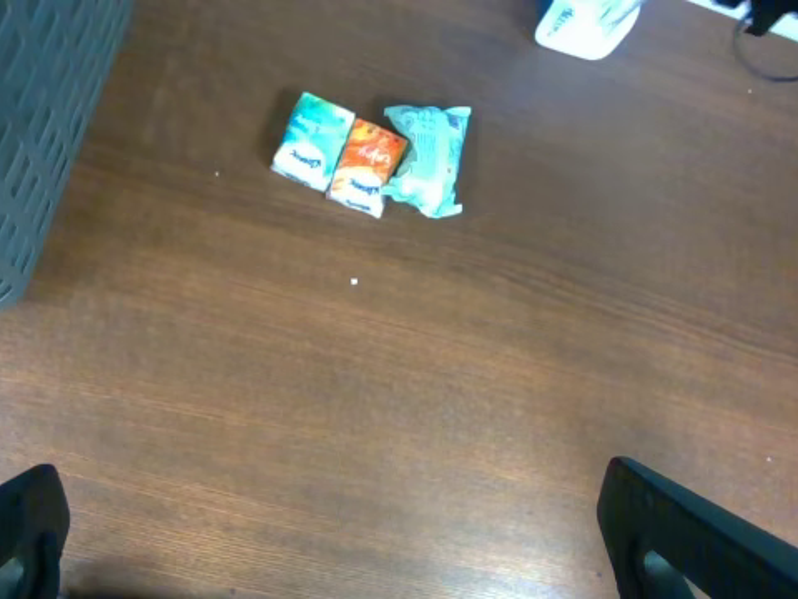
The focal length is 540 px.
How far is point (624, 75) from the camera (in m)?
0.593
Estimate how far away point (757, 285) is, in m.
0.564
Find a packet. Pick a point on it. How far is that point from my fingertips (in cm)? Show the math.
Where the fingertips would meet: at (332, 492), depth ≈ 9.5 cm
Packet: at (374, 148), depth ≈ 46.9 cm
Ahead = object depth - fingertip depth = 46.9 - 9.5 = 37.4 cm
Right of the fingertips ≈ 3.3 cm
Down from the fingertips ≈ -16.6 cm
Distance = sqrt(ahead^2 + right^2 + down^2) = sqrt(37.4^2 + 3.3^2 + (-16.6)^2) = 41.1 cm
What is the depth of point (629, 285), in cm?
53.2
